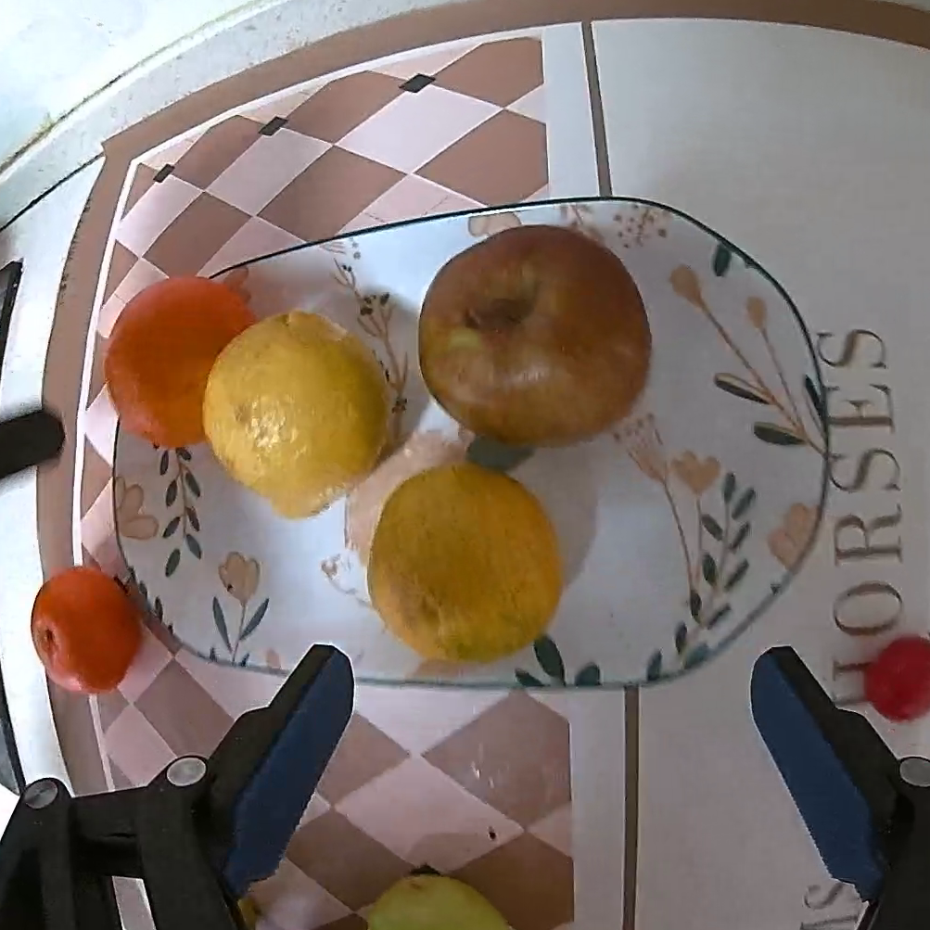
depth of the red cherry tomato at <906, 681>
Answer in meters.
Answer:
0.157
depth of the lemon at <293, 398>
Answer in meters.
Answer:
0.146
depth of the brown apple
Answer in meters.
Answer:
0.137
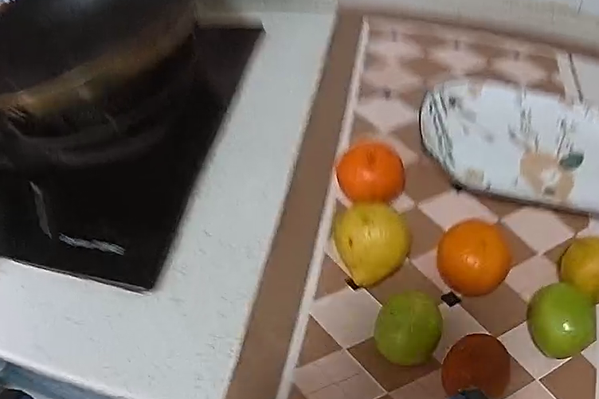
depth of the black stove
Answer in meters.
Answer:
0.484
depth of the yellow fruit at <372, 237>
Answer in meters.
Answer:
0.373
depth of the patterned oval plate
Answer in meters.
Answer:
0.452
